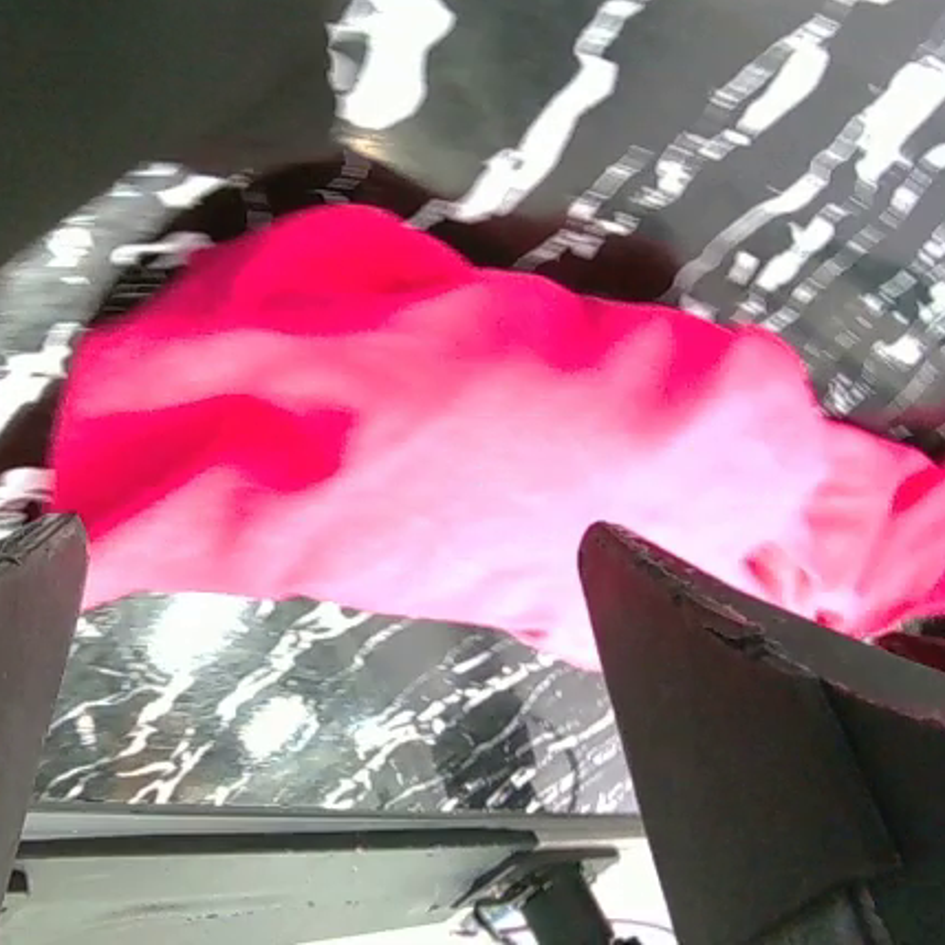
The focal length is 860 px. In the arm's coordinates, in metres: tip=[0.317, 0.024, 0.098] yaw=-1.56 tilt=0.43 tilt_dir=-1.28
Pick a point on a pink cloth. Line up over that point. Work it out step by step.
Pink cloth: at (353, 417)
Where the gripper would land: (232, 352)
Gap right in the picture ≈ 0.023 m
Gap up in the picture ≈ -0.014 m
Picture right, in the arm's axes = (cos(yaw), sin(yaw)) = (cos(-1.56), sin(-1.56)) = (0.011, -1.000)
Picture up, in the arm's axes = (-sin(yaw), cos(yaw)) = (1.000, 0.011)
Move = gap right * picture right + gap up * picture up = 0.023 * (0.011, -1.000) + (-0.014) * (1.000, 0.011) = (-0.014, -0.023) m
New position = tip + move = (0.317, 0.024) + (-0.014, -0.023) = (0.303, 0.001) m
Length of the move = sqrt((-0.014)^2 + (-0.023)^2) = 0.027 m
Lined up to begin with (within 0.02 m)? 0.027 >= 0.02, so no
